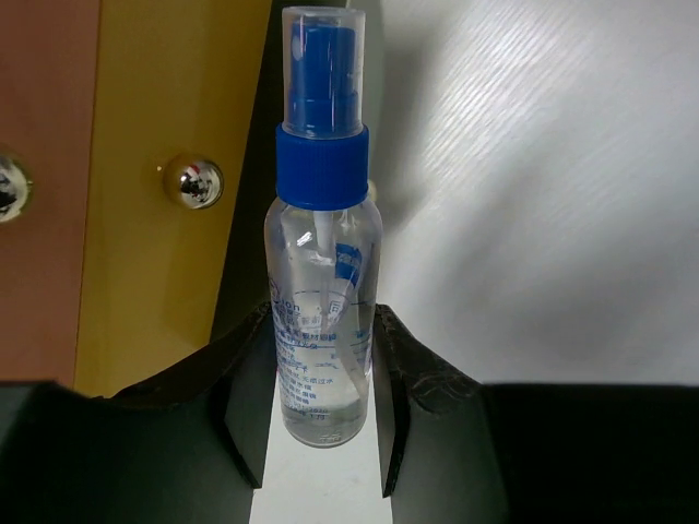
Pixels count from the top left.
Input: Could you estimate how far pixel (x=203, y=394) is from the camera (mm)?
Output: Its depth is about 71 mm.
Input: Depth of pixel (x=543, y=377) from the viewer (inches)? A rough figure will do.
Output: About 10 in from the camera.
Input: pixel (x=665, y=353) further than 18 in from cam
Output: nope
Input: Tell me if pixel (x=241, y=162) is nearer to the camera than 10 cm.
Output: nope
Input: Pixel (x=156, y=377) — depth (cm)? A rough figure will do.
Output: Its depth is about 8 cm.
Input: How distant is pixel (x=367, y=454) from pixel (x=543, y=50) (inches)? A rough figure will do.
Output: It comes to 12 in.
